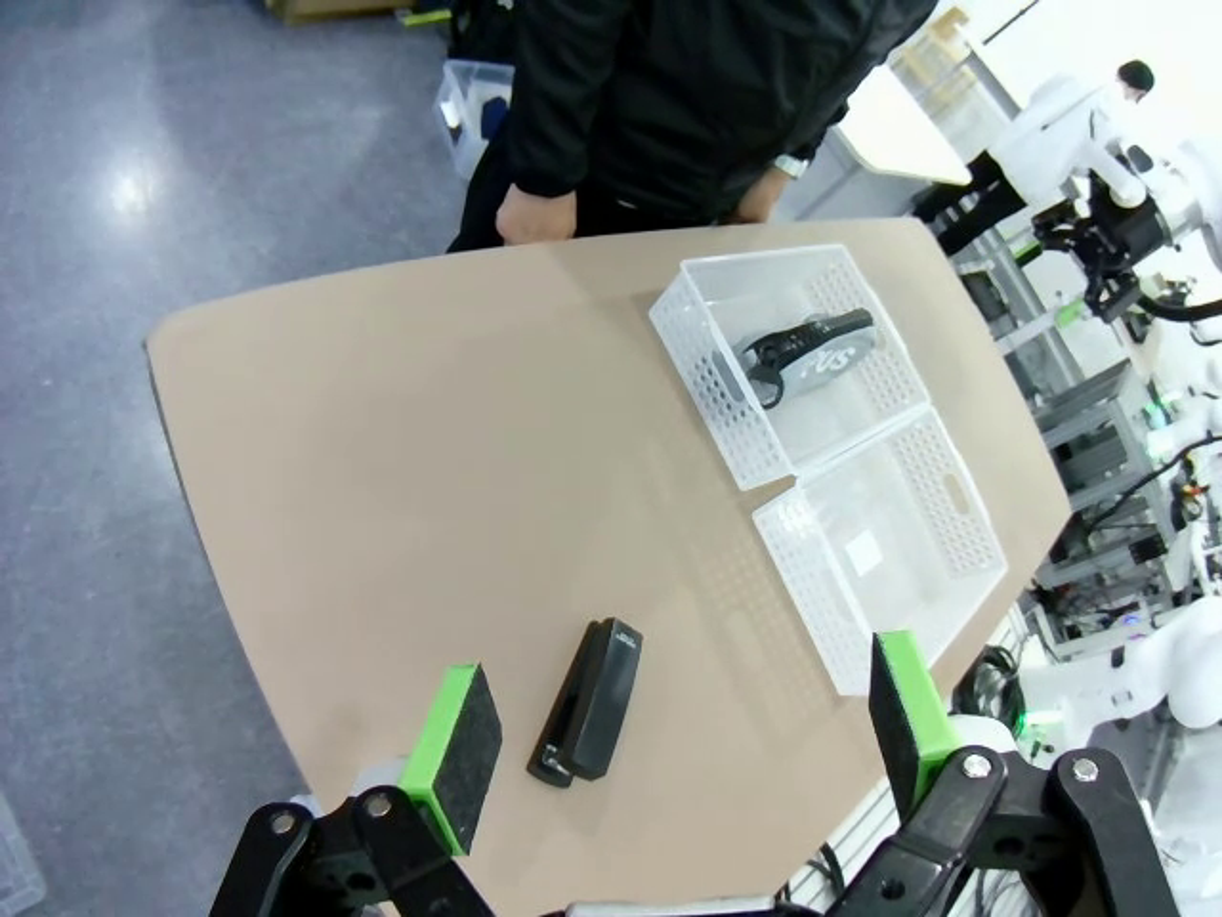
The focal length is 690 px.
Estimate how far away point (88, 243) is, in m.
1.177
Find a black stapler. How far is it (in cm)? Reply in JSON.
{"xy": [579, 736], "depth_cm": 40.6}
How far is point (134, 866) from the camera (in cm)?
85.7
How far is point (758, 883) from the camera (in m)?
0.486
